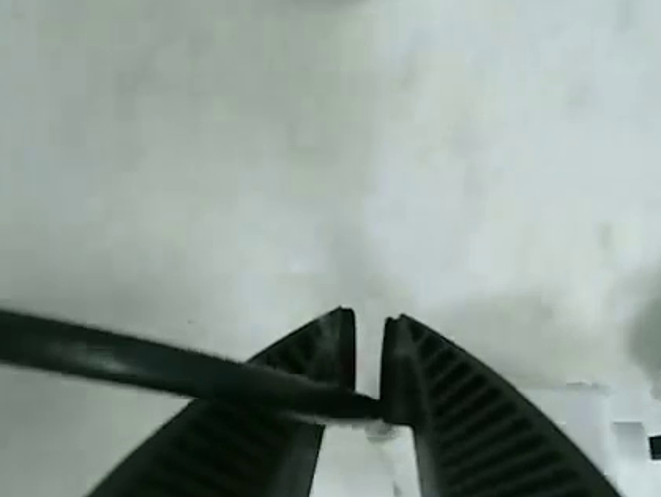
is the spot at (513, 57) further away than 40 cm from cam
No

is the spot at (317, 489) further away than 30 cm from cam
No

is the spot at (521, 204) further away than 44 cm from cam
No

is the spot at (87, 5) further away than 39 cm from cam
No

